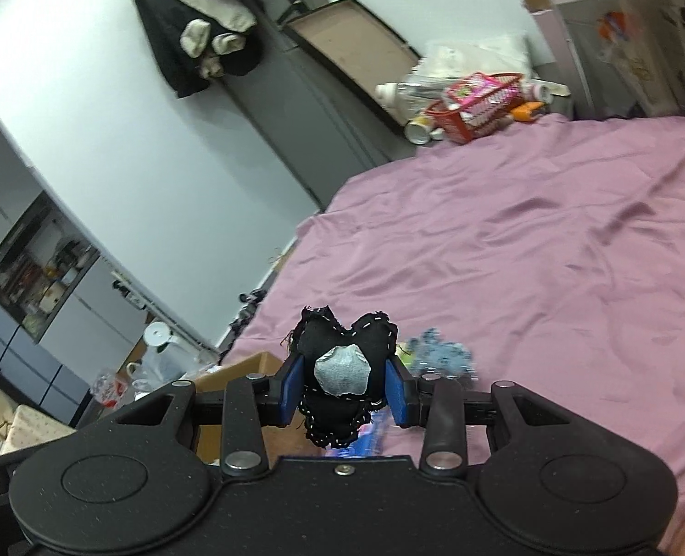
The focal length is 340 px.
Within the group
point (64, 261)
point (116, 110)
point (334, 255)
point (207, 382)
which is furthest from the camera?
point (64, 261)

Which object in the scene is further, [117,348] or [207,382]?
[117,348]

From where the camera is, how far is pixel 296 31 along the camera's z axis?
63.5 centimetres

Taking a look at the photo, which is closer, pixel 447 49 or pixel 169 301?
pixel 447 49

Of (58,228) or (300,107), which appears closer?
(300,107)

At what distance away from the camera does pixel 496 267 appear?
32.4 centimetres

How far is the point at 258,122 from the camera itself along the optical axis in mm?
1448

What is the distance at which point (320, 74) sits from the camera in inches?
27.05

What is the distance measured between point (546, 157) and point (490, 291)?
8.61 inches

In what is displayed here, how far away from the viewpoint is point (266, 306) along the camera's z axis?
564 millimetres

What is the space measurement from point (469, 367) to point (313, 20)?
33.90 inches

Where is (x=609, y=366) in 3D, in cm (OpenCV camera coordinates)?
(19.1, 6.3, 18.4)

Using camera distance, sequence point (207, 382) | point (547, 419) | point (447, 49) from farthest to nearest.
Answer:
point (447, 49) → point (207, 382) → point (547, 419)

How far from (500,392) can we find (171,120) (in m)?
1.514

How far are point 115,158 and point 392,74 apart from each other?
1047 mm

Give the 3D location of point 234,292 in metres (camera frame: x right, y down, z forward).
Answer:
(-0.469, 0.063, 1.443)

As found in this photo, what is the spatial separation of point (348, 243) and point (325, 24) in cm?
62.9

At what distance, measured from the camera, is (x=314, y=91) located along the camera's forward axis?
3.822ft

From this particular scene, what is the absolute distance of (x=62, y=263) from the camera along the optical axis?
1.869 m

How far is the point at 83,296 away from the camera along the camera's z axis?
1823 mm

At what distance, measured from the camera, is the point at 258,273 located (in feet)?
4.997

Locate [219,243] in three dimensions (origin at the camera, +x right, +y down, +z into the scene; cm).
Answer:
(-52.5, -14.9, 139.1)

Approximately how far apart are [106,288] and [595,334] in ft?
8.204
